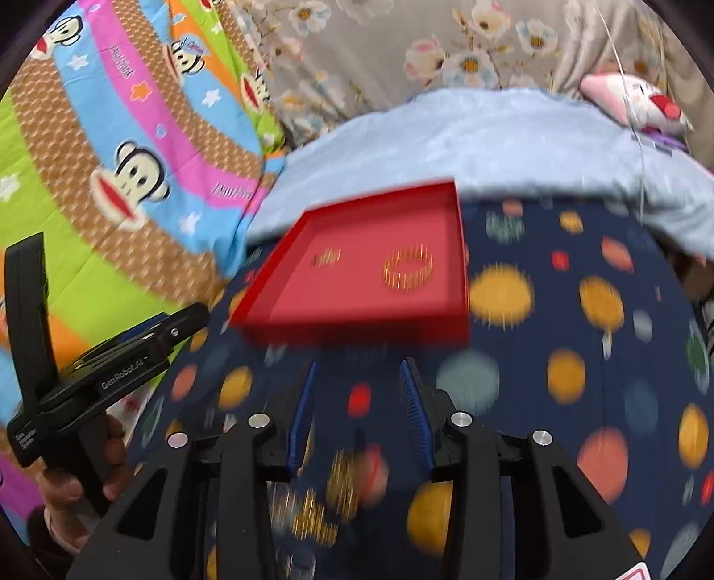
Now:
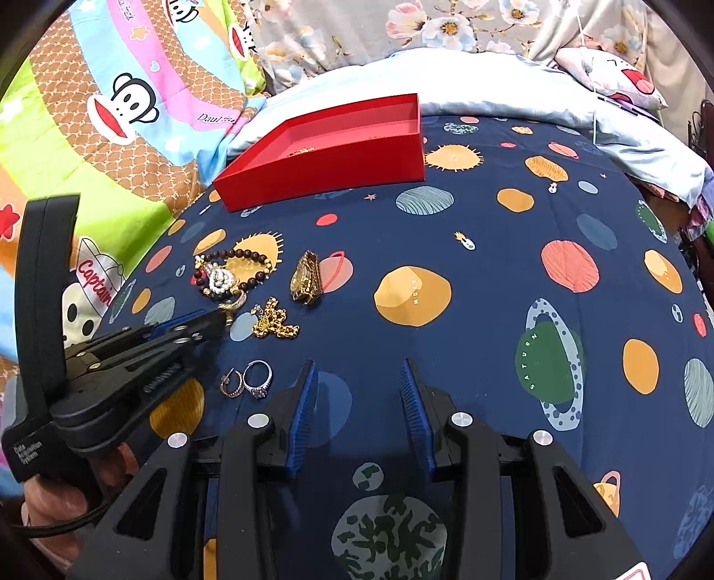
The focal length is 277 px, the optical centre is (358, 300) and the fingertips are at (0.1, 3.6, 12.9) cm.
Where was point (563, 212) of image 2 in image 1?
[613, 386]
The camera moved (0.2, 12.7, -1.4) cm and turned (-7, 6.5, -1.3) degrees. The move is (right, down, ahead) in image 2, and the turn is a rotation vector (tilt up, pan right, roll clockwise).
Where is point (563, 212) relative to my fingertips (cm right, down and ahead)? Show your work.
Match in image 1: (613, 386)
Lens distortion: too large to triangulate
Depth by eye ≈ 17.9 cm
Right of the camera ≈ 17.5 cm
Down from the camera ≈ -7.6 cm
Offset = (right, down, depth) - fingertips = (17.5, -7.6, 17.9) - (0.1, 3.6, 12.9) = (17.4, -11.2, 5.0) cm
Is that point where the fingertips would close? no
